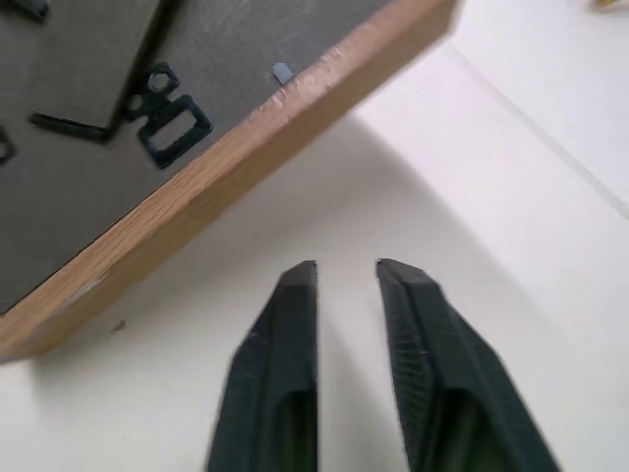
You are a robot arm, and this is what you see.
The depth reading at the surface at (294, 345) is 0.066 metres.
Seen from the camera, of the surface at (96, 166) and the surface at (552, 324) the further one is the surface at (552, 324).
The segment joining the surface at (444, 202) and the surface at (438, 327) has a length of 0.097 metres.
